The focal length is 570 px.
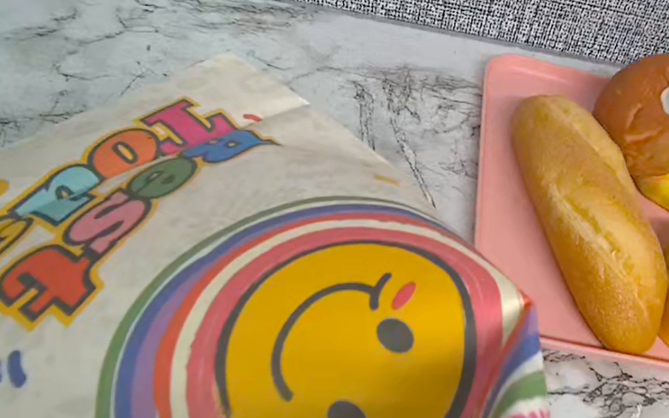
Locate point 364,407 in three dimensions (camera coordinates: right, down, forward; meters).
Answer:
(0.007, 0.037, 0.117)

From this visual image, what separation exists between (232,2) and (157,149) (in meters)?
0.334

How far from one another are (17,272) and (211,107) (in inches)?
3.22

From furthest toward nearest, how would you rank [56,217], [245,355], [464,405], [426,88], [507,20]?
1. [507,20]
2. [426,88]
3. [56,217]
4. [245,355]
5. [464,405]

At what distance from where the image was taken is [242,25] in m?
0.490

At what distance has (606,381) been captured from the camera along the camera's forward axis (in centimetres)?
32.5

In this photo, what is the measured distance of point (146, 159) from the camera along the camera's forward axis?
200mm

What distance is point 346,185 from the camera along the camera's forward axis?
0.166 metres

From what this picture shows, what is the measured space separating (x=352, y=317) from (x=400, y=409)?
2.3 cm

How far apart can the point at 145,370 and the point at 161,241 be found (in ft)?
0.122

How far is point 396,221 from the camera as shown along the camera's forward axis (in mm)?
149

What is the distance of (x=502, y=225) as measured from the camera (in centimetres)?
38.5

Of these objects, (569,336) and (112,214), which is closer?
(112,214)

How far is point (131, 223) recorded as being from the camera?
0.175 metres

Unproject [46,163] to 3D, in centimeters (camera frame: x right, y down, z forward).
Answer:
(-8.7, -1.4, 20.8)

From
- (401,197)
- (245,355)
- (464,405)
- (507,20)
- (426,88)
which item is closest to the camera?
(464,405)

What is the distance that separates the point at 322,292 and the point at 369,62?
0.371 m

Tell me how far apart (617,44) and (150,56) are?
0.431 metres

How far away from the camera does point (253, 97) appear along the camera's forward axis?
22.7 cm

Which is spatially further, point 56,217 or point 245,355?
point 56,217

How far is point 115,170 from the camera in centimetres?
19.8

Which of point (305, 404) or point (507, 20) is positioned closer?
point (305, 404)

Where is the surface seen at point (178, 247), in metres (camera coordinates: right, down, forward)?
(-0.038, 0.009, 0.161)
